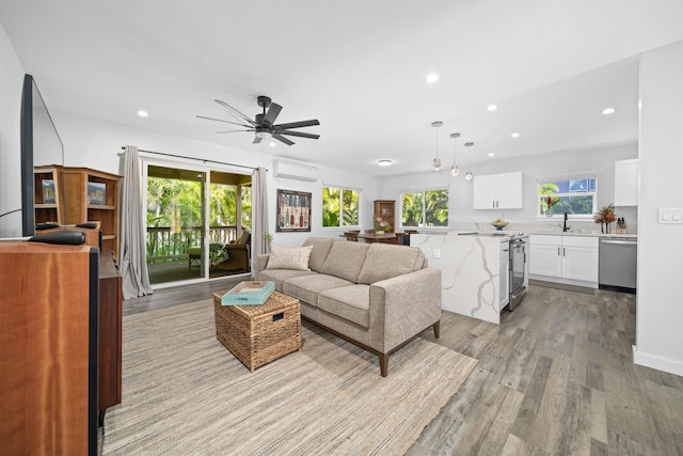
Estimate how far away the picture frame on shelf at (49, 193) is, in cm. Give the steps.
Opposite edges: (48, 179), (49, 204)
Actual size ≈ 15.4 cm
Size in the image = sqrt((49 - 48)^2 + (204 - 179)^2) = 25 px
Focal length ≈ 260 px
Distance from the camera = focal length * actual size / size in the image = 260 * 15.4 / 25 = 160.2 cm
